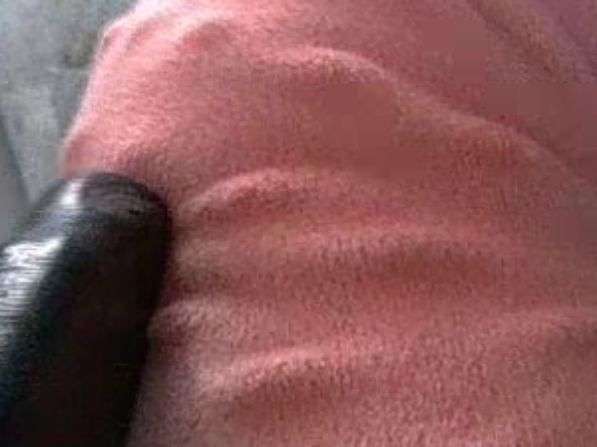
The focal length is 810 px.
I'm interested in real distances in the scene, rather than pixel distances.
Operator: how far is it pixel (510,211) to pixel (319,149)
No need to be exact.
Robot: Approximately 1in.
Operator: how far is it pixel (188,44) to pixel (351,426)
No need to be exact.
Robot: Approximately 2in.
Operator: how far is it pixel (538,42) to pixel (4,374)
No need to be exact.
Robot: Approximately 3in.
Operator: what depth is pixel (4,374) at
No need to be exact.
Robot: Approximately 3in.
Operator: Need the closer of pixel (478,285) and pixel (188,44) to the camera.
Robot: Pixel (478,285).
